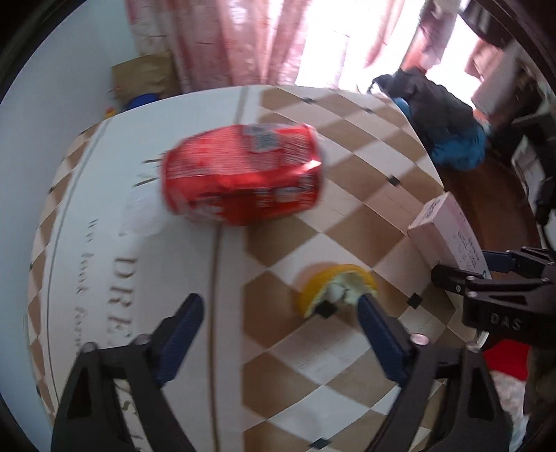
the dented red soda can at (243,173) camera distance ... 0.13m
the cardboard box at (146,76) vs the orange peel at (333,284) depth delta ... 0.42m
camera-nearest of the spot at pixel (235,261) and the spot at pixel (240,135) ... The spot at pixel (240,135)
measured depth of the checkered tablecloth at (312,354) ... 0.14m
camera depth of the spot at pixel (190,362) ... 0.13m
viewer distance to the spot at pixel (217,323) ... 0.15m
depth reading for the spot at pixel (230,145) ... 0.13m
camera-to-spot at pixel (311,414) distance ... 0.12m
